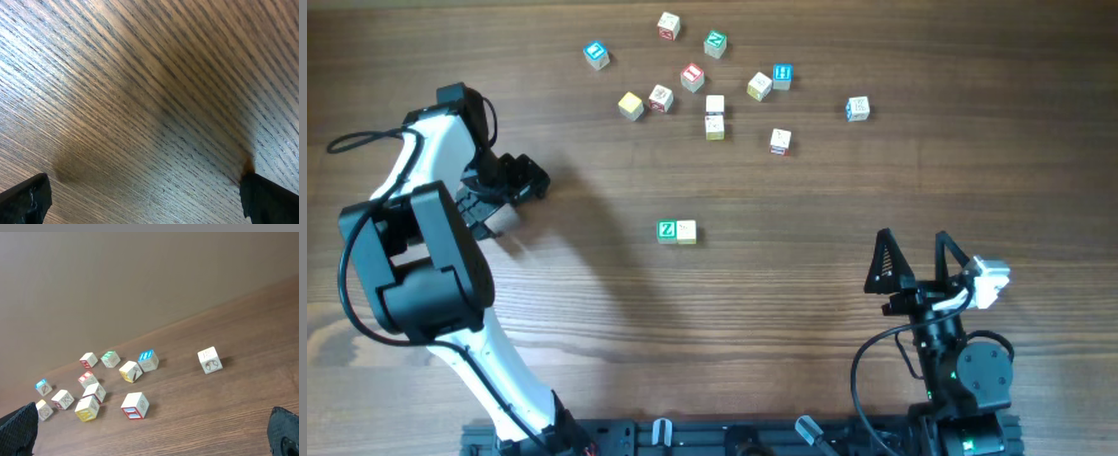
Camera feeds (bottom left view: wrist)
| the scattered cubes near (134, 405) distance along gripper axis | 214 millimeters |
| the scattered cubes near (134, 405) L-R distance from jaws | left 30 millimeters |
